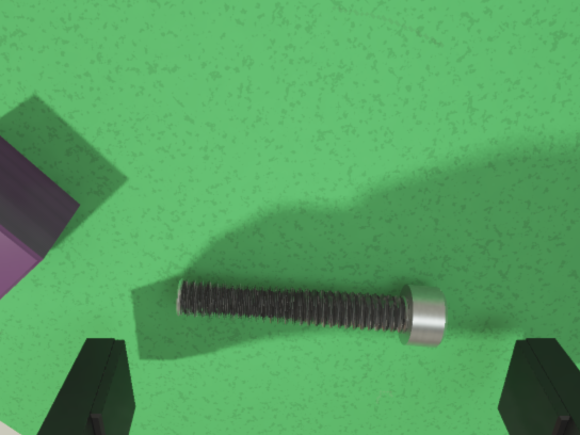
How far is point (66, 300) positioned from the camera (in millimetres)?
125

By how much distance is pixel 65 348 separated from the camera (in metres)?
0.132

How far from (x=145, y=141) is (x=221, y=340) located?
4.9 cm

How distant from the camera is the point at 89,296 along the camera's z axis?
0.125 metres

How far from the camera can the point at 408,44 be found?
0.102m

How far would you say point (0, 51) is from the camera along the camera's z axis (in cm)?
10.1

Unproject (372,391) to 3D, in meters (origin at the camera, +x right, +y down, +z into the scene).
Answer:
(0.019, 0.041, 0.139)

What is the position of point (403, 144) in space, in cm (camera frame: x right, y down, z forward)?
(2.1, -1.4, 11.0)

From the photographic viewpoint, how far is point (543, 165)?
113 mm

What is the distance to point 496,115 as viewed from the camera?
10.8 centimetres

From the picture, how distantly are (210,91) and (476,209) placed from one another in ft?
0.185

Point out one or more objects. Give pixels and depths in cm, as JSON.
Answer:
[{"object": "bolt", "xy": [381, 311], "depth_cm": 11.7}]

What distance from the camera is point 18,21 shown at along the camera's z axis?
99 millimetres
